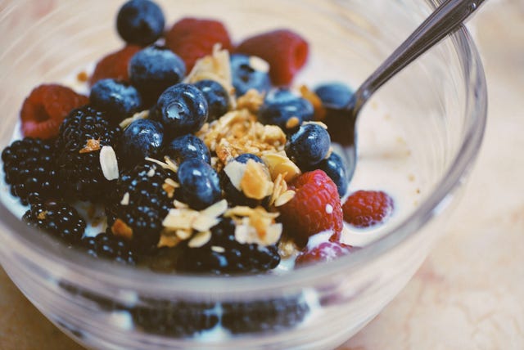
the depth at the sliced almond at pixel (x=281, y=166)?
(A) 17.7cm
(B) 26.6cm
(B) 26.6cm

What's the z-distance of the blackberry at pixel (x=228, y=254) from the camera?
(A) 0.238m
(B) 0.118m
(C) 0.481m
(A) 0.238m

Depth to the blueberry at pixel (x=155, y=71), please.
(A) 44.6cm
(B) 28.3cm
(B) 28.3cm

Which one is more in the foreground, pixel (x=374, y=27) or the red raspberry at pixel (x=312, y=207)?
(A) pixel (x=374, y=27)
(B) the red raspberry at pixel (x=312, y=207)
(B) the red raspberry at pixel (x=312, y=207)

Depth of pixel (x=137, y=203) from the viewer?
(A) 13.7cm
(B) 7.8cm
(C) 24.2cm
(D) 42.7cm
(C) 24.2cm

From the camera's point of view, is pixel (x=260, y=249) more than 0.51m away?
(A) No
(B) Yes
(A) No

